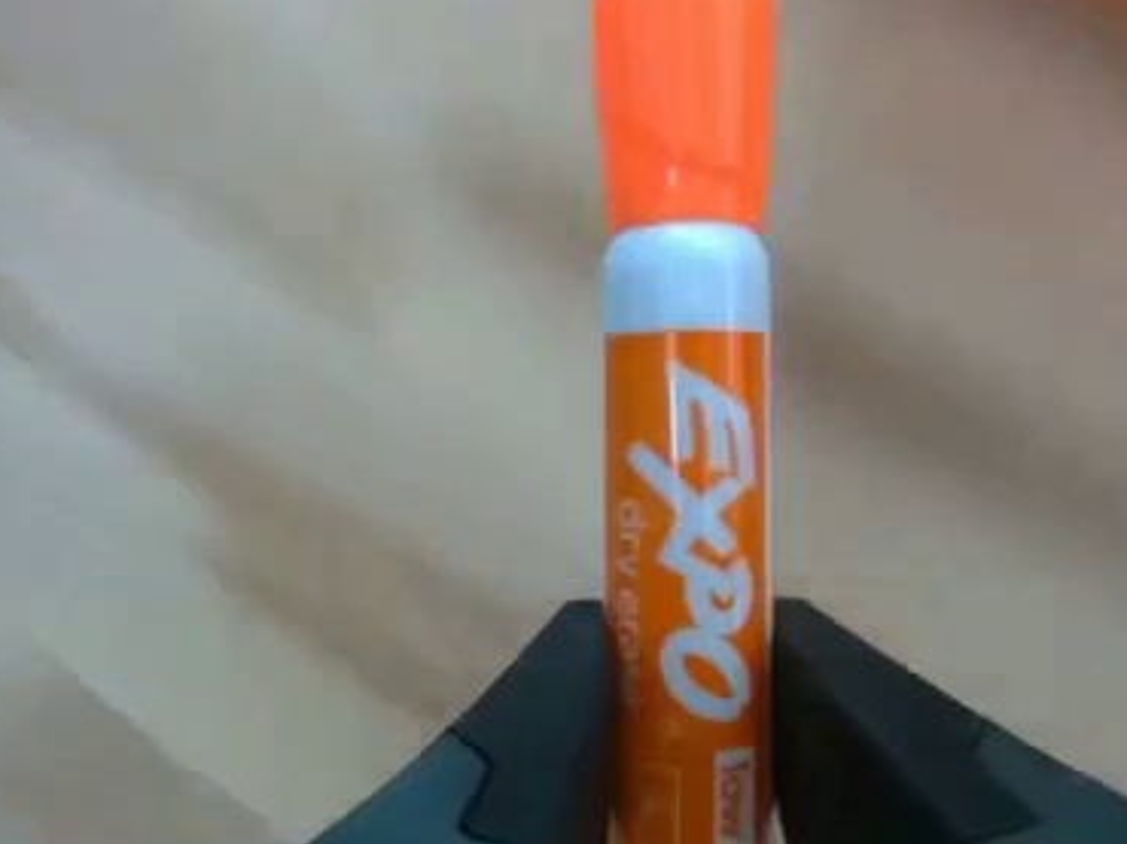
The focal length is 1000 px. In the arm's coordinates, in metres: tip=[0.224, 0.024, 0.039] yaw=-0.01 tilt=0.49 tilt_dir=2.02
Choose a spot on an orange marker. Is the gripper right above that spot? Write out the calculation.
Orange marker: at (686, 13)
Spot straight below the gripper: (705, 652)
Gap right in the picture: about 0.001 m
Gap up in the picture: about 0.061 m
Picture right, in the arm's axes = (cos(yaw), sin(yaw)) = (cos(-0.01), sin(-0.01)) = (1.000, -0.010)
Picture up, in the arm's axes = (-sin(yaw), cos(yaw)) = (0.010, 1.000)
Move = gap right * picture right + gap up * picture up = 0.001 * (1.000, -0.010) + 0.061 * (0.010, 1.000) = (0.002, 0.061) m
Goal = tip + move = (0.224, 0.024) + (0.002, 0.061) = (0.226, 0.085) m
Distance to move = sqrt(0.002^2 + 0.061^2) = 0.061 m
Lined up (within 0.02 m)? 0.061 >= 0.02, so no
